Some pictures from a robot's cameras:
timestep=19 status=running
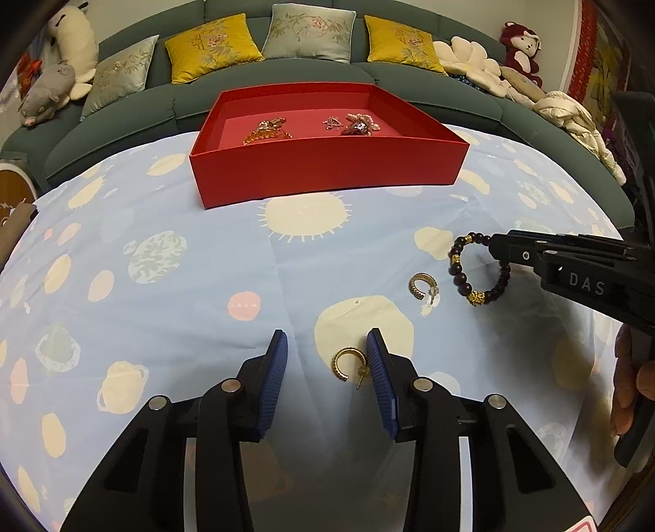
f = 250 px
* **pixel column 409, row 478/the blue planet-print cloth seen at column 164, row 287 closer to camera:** pixel column 409, row 478
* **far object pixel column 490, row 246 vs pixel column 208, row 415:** pixel column 490, row 246
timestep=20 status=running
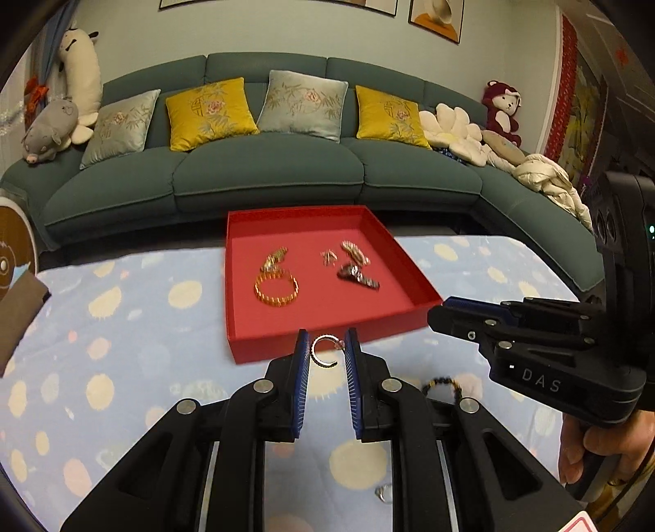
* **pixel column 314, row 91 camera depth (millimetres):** 1004
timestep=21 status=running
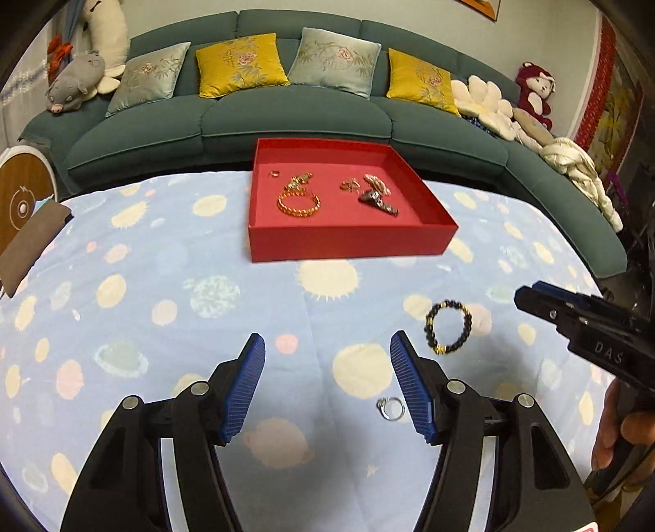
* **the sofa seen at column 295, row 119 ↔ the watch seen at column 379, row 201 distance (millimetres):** 615
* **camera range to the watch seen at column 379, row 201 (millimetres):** 349
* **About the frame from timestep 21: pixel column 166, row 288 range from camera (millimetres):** 224
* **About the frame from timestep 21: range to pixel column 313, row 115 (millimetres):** 762
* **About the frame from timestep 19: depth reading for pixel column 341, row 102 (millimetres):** 337
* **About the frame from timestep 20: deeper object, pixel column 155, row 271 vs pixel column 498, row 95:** pixel column 498, row 95
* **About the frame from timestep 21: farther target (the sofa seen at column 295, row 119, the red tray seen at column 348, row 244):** sofa
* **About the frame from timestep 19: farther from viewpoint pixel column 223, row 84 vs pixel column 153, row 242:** pixel column 223, row 84
